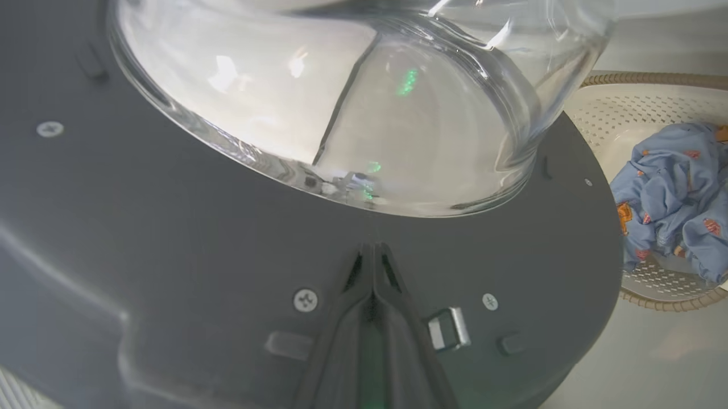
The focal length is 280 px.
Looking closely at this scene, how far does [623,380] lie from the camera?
1.298 ft

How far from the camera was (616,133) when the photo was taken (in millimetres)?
401

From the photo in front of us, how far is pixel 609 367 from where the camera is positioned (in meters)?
0.42

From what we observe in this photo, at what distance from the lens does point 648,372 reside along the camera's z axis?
0.37 m

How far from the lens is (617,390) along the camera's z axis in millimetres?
400

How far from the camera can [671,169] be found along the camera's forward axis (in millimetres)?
299
